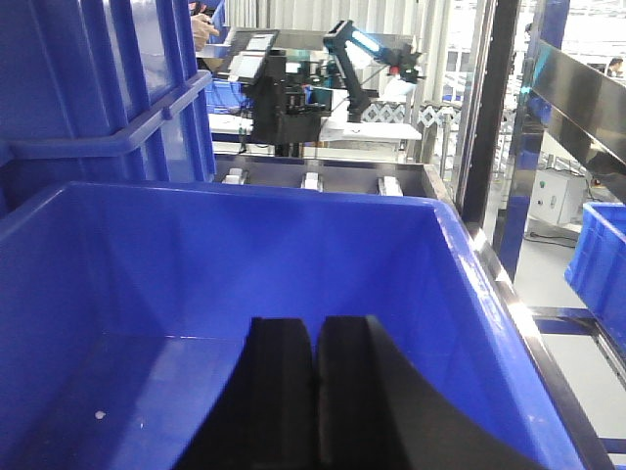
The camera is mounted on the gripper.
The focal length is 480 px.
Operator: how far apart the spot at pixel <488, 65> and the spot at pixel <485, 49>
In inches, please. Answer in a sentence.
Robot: Between the spot at pixel <488, 65> and the spot at pixel <485, 49>, the distance is 0.9 in.
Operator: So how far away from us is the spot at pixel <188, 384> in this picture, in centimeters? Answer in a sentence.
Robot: From the viewpoint of this photo, the spot at pixel <188, 384> is 44.8 cm away.
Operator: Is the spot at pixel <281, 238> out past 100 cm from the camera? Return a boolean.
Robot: false
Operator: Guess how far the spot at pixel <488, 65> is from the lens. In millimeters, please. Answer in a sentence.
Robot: The z-distance from the camera to the spot at pixel <488, 65> is 706 mm.
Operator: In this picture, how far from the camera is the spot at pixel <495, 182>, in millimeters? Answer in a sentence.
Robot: The camera is separated from the spot at pixel <495, 182> by 811 mm.
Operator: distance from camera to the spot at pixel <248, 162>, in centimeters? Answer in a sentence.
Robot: From where the picture was taken, the spot at pixel <248, 162> is about 95.0 cm away.
